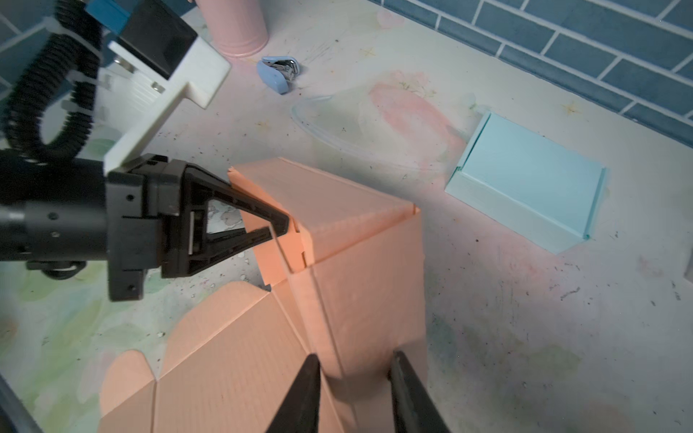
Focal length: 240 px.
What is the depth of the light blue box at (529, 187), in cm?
28.2
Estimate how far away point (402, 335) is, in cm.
9.6
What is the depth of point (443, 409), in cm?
23.8
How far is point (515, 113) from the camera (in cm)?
37.7
